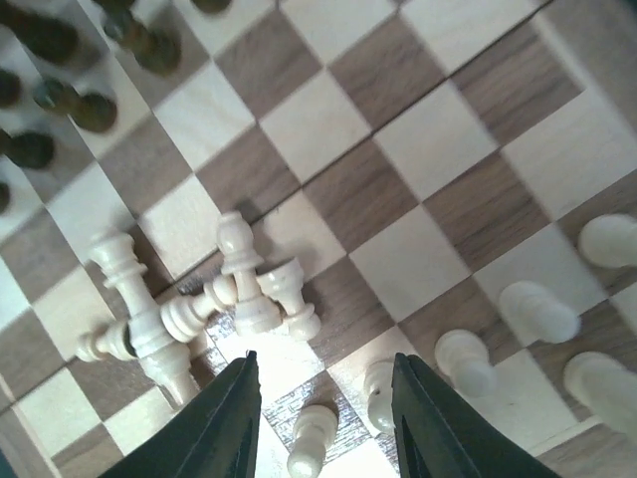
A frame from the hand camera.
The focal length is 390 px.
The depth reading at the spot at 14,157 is 5.8 inches.
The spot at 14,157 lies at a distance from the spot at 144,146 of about 1.9 inches.
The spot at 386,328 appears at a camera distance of 5.4 inches.
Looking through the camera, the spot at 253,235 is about 5.4 inches away.
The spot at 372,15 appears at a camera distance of 5.2 inches.
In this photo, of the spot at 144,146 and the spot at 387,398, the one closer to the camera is the spot at 387,398.
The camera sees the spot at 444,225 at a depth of 5.2 inches.
